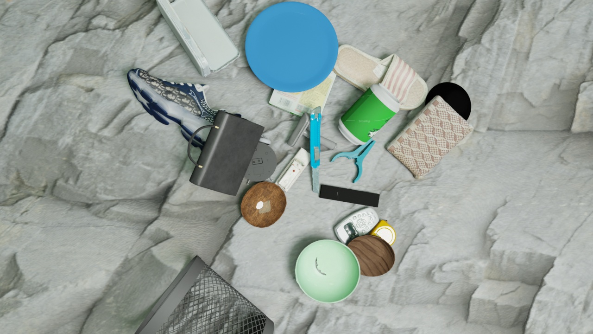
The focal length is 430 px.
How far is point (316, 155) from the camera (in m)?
1.014
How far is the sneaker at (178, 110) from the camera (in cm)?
100.8
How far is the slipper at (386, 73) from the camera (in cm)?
105.4
